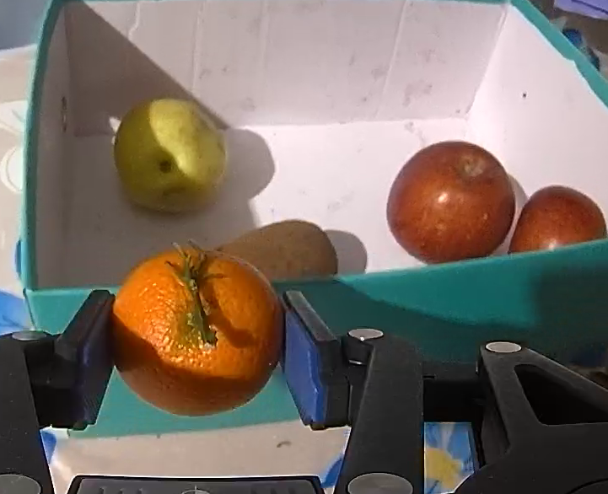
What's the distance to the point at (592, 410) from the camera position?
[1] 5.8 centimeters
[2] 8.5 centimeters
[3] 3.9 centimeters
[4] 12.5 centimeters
2
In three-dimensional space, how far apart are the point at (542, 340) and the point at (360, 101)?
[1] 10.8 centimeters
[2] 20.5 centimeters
2
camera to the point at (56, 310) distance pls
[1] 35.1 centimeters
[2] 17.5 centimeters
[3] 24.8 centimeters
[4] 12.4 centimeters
2
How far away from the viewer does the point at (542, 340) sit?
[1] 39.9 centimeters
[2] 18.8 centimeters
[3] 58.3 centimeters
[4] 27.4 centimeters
4
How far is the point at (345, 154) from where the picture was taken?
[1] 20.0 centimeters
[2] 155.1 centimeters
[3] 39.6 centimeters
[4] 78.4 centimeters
3
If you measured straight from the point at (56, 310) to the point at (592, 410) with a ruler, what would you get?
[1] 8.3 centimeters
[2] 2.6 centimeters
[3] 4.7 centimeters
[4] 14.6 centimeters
4
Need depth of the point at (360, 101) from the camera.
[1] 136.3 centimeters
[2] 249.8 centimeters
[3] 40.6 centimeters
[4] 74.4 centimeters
3
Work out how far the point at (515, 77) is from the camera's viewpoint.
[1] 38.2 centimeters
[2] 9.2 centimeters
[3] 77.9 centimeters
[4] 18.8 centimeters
1
